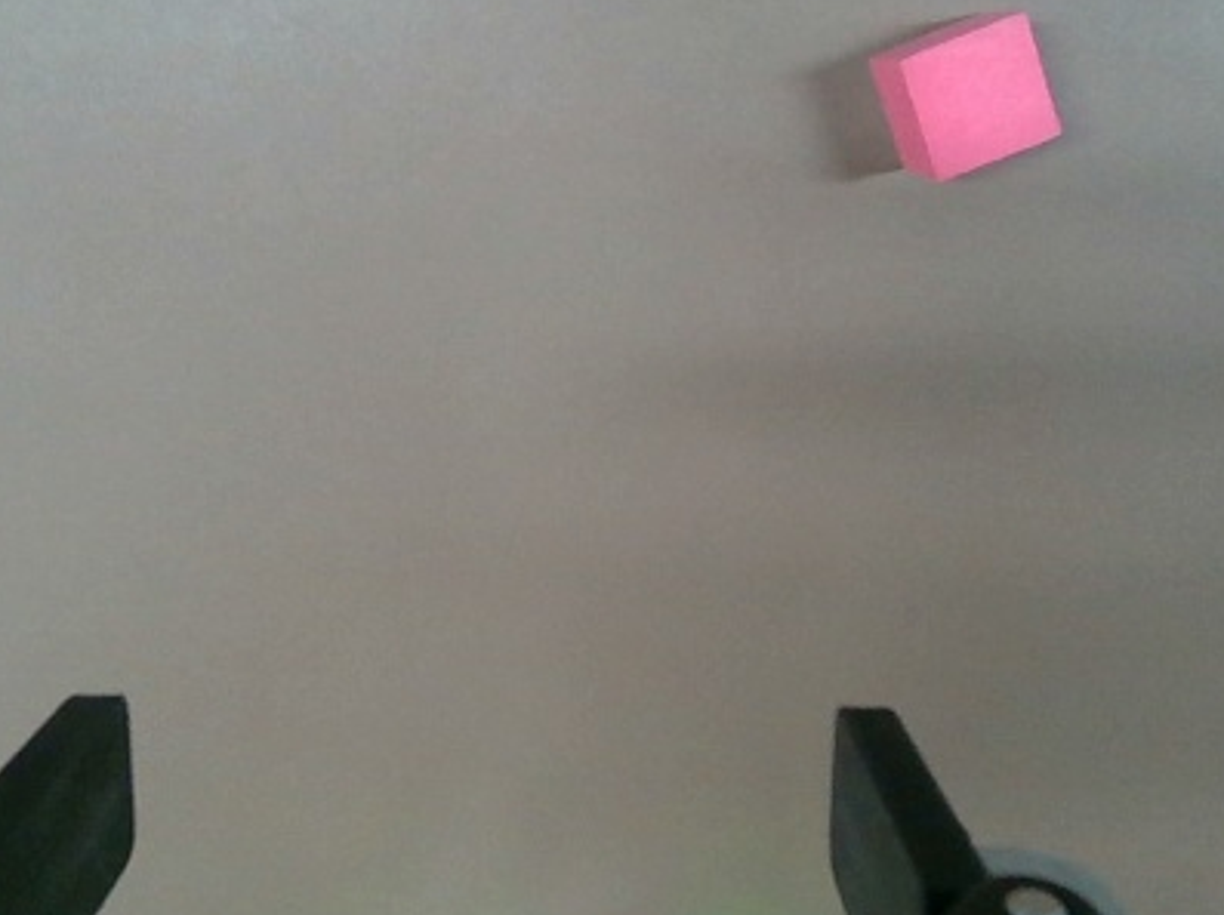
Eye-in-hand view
For a two-finger grasp, how wide is the red foam cube?
Answer:
71 mm
Distance of the red foam cube from the lens?
Answer:
537 mm
